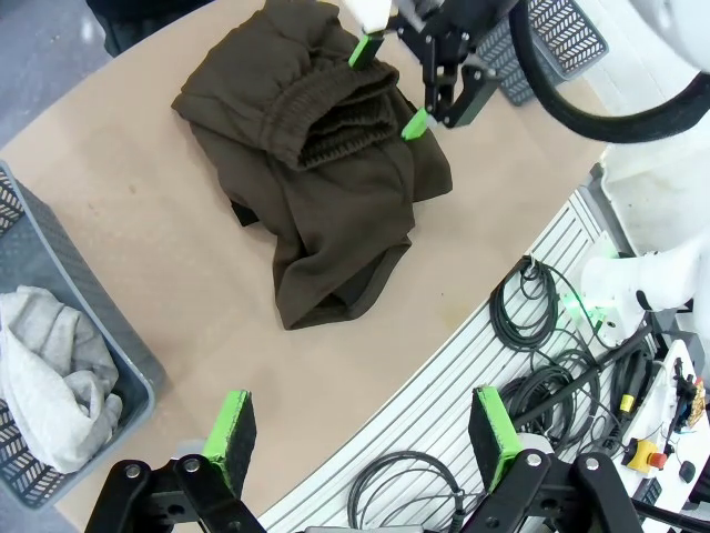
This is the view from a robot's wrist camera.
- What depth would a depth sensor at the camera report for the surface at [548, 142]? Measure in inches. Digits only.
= 24.5
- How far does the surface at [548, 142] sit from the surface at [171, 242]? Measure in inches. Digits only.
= 24.2
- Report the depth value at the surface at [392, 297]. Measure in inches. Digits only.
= 20.0
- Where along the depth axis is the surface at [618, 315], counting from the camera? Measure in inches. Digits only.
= 27.8
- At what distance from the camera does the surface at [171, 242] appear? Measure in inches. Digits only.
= 17.3
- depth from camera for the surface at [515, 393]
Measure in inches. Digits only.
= 27.2
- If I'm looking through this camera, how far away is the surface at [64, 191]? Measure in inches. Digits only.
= 15.8
